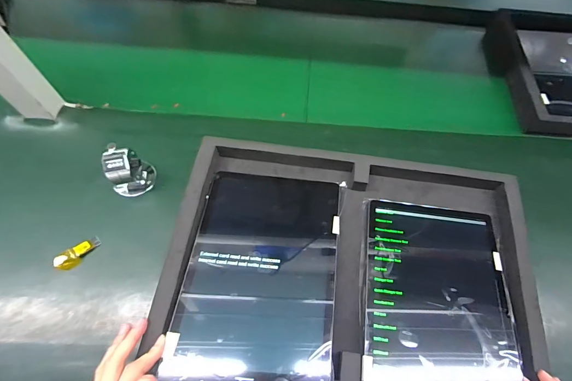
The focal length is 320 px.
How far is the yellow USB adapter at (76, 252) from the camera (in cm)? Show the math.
Endpoints: (54, 268), (99, 240)
True size ≈ 6.4 cm
Size in pixels = √((99 - 54)² + (268 - 240)²) = 53 px
Depth = focal length · true size / size in pixels = 320 · 6.4 / 53 = 38.6 cm
